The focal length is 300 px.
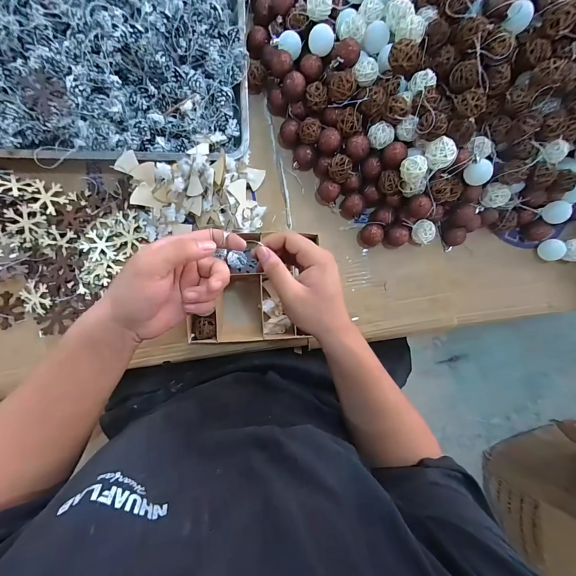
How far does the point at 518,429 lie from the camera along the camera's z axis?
4.040 feet

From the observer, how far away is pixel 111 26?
40.3cm

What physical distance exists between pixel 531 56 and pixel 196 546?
67.7 centimetres

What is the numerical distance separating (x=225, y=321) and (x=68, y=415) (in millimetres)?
252

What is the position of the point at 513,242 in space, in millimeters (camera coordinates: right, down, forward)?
(422, -86, 553)

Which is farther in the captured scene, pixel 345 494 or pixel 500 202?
pixel 500 202

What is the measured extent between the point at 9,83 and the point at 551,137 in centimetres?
76.5

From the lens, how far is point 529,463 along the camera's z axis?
3.768 feet

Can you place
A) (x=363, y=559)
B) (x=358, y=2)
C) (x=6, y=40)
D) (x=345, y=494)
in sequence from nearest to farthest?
(x=363, y=559) → (x=345, y=494) → (x=6, y=40) → (x=358, y=2)

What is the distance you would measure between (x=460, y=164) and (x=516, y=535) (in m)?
1.374

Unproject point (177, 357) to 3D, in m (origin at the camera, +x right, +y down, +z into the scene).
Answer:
(-0.178, 0.113, 0.476)

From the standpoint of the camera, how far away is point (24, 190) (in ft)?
1.443

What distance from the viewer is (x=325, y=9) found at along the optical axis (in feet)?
1.482

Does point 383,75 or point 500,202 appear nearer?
point 383,75

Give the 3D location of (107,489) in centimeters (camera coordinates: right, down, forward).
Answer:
(-12.4, 13.9, 20.3)

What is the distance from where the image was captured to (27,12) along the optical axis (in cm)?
36.8

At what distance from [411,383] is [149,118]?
1.296 metres

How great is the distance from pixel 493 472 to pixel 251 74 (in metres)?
1.568

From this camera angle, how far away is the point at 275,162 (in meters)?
0.513

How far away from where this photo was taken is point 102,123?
437 millimetres

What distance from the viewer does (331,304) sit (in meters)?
0.309

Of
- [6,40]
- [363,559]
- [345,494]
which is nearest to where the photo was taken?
[363,559]

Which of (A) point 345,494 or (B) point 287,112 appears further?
(B) point 287,112
